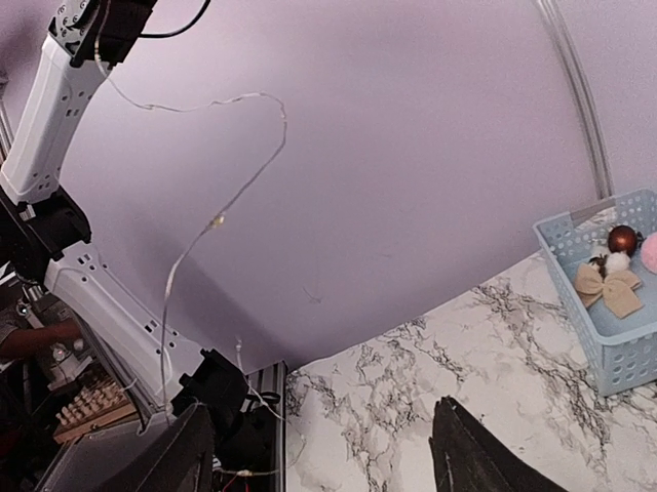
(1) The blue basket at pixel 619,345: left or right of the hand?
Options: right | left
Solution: right
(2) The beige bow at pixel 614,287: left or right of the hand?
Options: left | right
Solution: right
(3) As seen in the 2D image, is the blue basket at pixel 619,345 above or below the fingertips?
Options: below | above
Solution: above
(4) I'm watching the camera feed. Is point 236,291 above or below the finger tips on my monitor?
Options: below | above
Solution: above
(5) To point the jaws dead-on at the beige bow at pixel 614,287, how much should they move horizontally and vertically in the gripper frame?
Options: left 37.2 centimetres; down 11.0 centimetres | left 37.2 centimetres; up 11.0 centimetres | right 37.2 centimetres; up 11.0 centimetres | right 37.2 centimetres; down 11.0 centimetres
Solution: right 37.2 centimetres; down 11.0 centimetres
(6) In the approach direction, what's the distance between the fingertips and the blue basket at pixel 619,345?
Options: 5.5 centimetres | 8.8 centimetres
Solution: 8.8 centimetres
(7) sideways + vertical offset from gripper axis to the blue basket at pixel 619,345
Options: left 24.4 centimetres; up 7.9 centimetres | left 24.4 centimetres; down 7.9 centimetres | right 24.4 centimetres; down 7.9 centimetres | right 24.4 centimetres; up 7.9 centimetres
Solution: right 24.4 centimetres; down 7.9 centimetres
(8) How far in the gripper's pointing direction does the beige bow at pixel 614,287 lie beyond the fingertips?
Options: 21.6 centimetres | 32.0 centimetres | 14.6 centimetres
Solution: 21.6 centimetres
